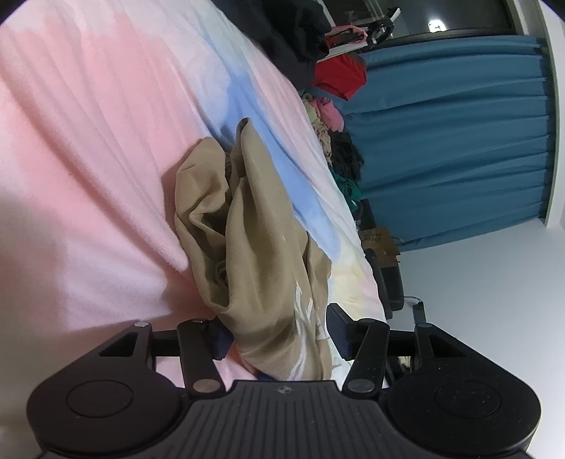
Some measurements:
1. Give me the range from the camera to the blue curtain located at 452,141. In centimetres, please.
The depth is 143.5cm.
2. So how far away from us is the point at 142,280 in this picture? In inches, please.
That's 5.2in.
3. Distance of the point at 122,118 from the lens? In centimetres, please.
Around 13.4cm.
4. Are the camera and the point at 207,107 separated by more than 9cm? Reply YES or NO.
YES
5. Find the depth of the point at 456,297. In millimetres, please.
Around 1671mm.
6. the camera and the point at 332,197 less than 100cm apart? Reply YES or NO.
YES
